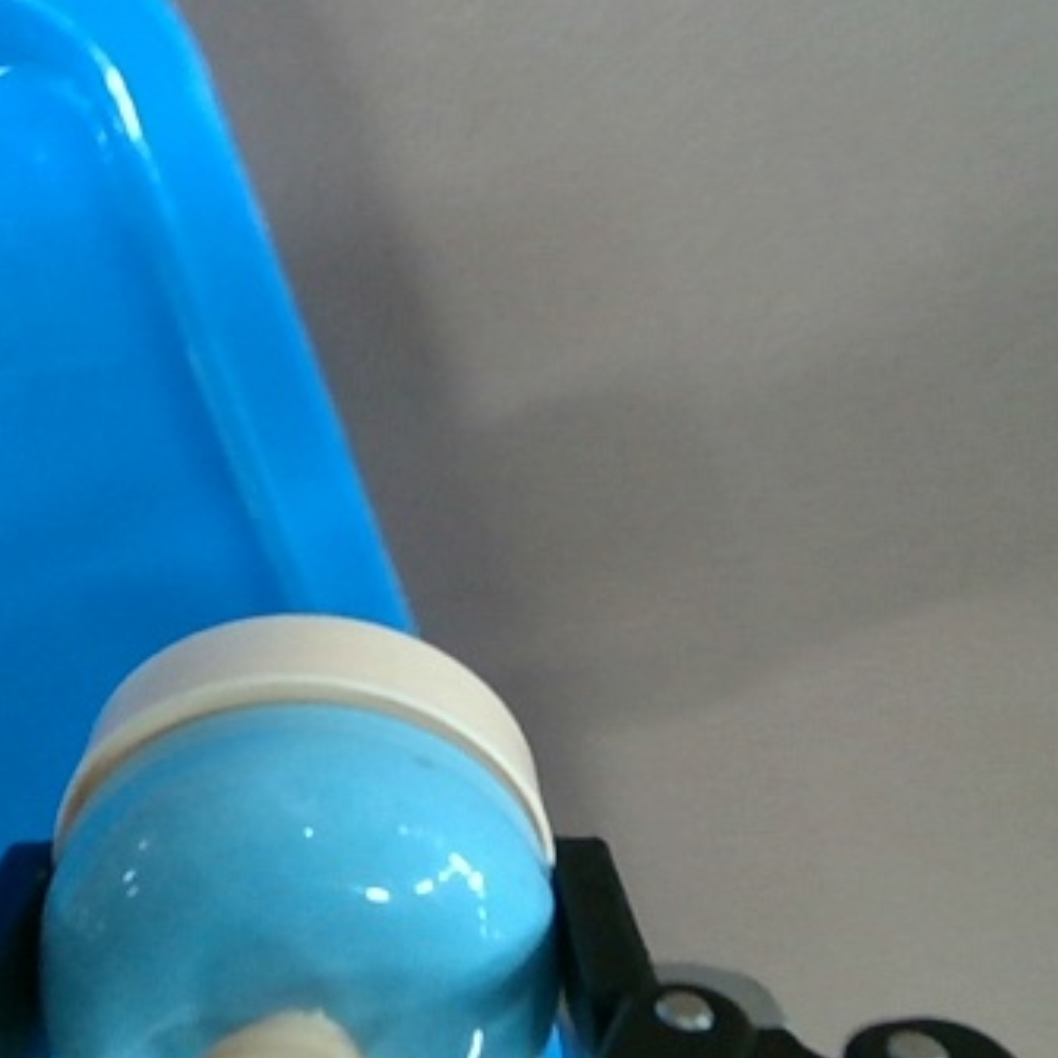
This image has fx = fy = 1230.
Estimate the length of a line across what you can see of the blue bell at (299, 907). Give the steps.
Actual span ≈ 5.4 cm
Edges: (45, 907), (554, 907)
Apparent span = 554 - 45 = 509 px
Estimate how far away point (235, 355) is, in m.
0.183
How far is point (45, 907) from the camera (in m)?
0.136
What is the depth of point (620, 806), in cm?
24.2
